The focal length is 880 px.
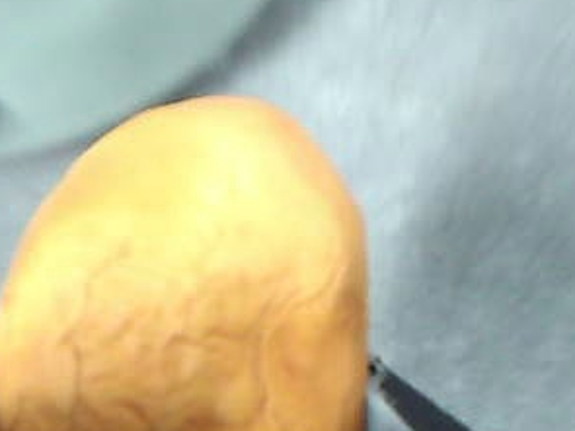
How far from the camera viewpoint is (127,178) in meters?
0.108

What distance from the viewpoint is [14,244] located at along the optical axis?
0.309m

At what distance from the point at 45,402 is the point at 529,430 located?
0.213 m

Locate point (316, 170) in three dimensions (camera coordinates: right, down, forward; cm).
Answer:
(0.4, -0.6, 11.6)

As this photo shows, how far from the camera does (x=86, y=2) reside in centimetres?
22.9

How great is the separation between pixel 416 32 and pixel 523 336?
0.111m

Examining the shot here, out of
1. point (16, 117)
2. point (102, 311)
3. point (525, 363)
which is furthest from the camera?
point (525, 363)

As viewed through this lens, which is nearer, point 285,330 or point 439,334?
point 285,330

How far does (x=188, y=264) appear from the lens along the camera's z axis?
9.9 cm

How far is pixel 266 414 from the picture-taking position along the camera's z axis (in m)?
0.098

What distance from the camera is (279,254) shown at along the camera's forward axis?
0.341 ft

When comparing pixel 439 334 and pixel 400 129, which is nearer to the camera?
pixel 439 334

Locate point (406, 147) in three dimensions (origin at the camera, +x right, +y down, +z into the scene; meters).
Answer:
(0.040, -0.023, 0.308)

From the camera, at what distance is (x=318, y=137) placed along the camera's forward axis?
1.024 ft

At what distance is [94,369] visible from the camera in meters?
0.096

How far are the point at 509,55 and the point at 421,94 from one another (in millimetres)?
32

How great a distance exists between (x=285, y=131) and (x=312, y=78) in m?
0.203
